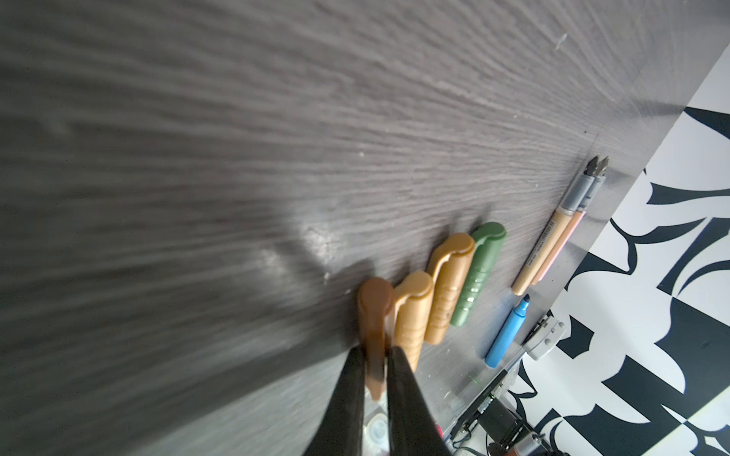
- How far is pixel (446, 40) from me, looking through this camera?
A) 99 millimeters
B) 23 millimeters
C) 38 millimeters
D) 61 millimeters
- D
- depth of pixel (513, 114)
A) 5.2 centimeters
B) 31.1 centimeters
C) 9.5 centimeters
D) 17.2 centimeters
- C
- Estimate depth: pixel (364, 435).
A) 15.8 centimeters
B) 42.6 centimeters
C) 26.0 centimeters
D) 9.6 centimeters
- A
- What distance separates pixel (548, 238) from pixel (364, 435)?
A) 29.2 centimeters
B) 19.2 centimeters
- B
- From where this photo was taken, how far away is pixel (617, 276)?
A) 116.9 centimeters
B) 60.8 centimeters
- B
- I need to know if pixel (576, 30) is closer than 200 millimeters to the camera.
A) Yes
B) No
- A
